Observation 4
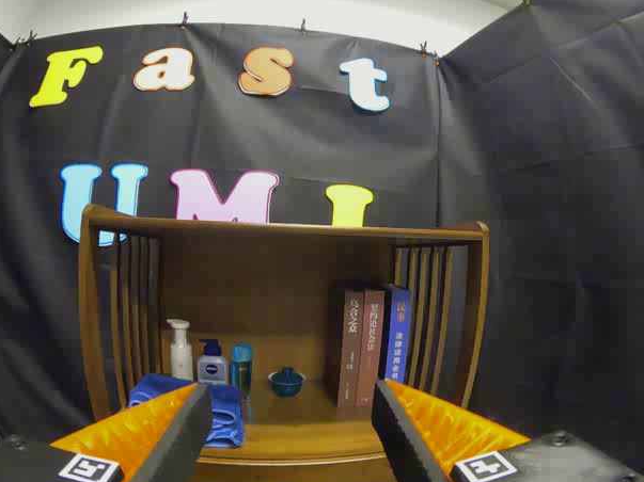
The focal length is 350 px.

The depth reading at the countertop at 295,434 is 0.489 meters.
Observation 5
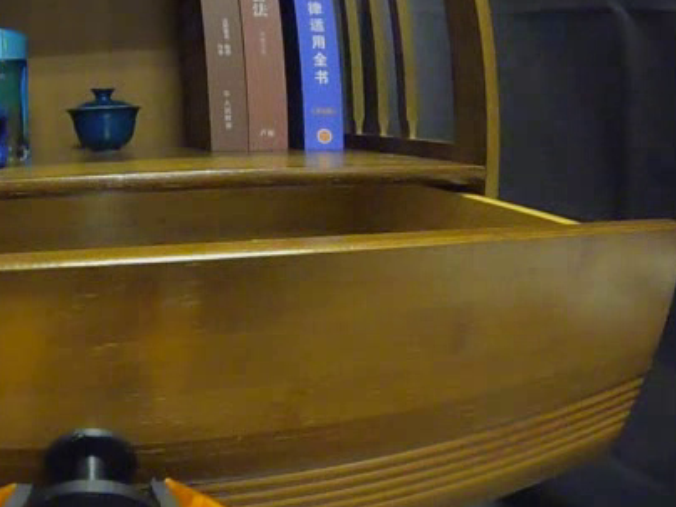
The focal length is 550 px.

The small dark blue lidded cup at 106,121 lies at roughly 0.465 meters from the camera.
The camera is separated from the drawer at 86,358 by 0.129 meters.
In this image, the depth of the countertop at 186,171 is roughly 0.288 meters.
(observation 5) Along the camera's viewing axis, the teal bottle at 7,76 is 0.396 meters out.
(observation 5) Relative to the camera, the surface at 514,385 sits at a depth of 0.200 meters.
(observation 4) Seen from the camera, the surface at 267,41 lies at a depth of 1.211 meters.
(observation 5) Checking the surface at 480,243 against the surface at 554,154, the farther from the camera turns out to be the surface at 554,154.
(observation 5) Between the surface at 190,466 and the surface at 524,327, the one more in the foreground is the surface at 190,466.
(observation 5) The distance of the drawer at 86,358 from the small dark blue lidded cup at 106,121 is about 0.407 meters.
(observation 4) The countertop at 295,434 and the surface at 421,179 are 1.068 meters apart.
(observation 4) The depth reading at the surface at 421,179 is 1.253 meters.
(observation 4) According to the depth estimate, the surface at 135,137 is 1.038 meters from the camera.
